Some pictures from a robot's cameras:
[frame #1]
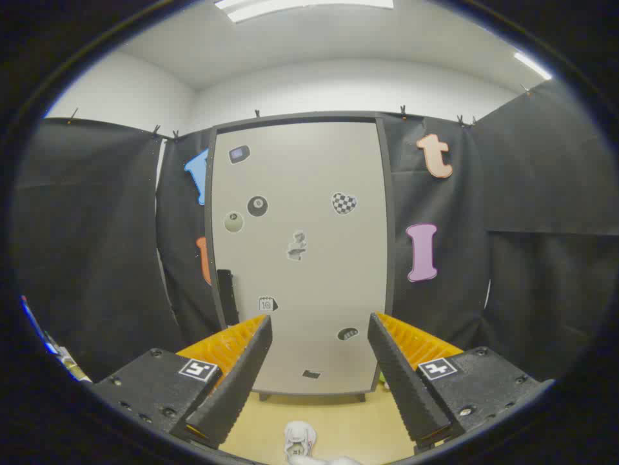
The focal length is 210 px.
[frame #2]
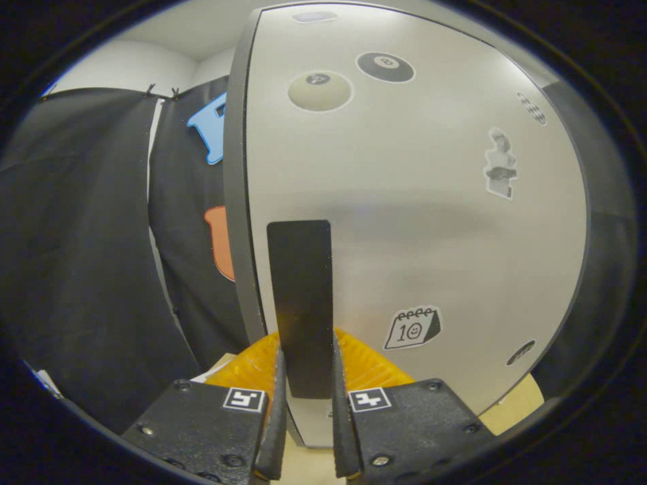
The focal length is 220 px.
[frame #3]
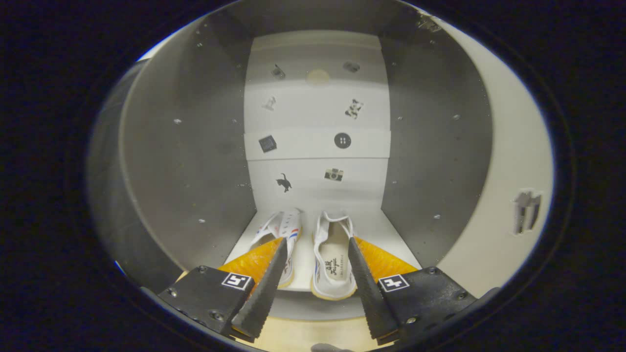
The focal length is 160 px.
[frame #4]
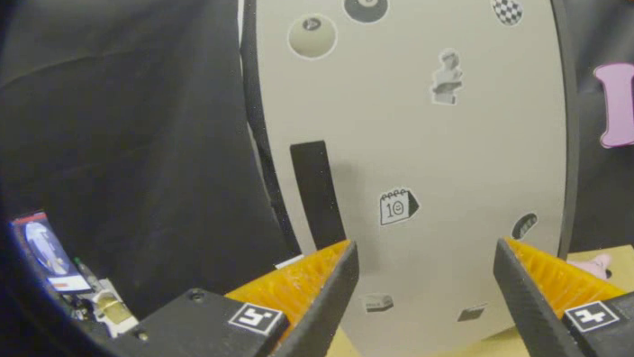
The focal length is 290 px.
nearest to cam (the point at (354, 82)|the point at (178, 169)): point at (354, 82)
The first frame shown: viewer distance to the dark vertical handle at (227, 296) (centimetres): 41
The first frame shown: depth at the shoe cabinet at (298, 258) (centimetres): 41
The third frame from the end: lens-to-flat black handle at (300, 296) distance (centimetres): 11
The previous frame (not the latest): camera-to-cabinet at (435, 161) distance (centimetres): 19
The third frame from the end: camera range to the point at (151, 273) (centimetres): 67
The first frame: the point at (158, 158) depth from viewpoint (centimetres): 95
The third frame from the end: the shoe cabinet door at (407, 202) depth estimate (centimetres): 13
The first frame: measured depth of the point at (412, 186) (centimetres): 91
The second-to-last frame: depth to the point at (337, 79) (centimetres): 29
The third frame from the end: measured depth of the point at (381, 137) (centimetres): 12
